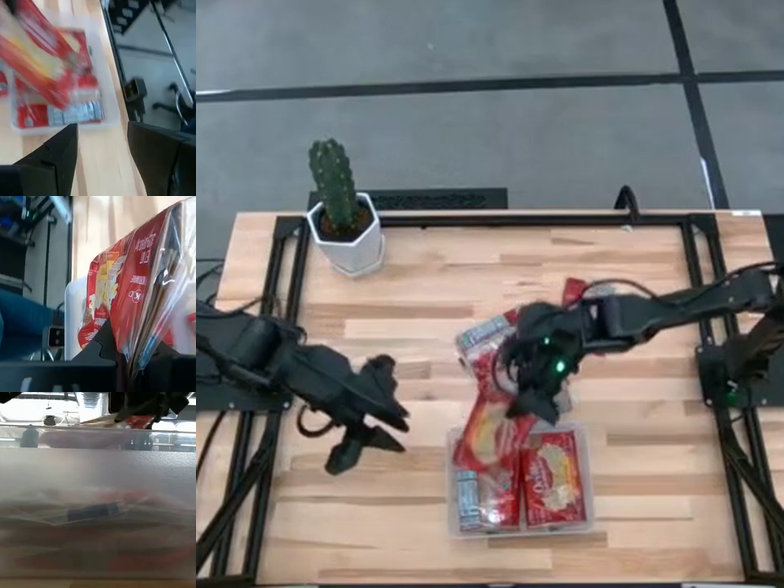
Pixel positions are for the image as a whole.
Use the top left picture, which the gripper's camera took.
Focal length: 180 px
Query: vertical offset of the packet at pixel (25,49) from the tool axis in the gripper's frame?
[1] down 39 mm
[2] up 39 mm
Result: [2]
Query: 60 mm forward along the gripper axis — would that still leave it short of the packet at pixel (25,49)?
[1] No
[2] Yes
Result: [2]
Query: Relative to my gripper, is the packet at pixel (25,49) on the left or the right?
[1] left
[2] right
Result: [1]
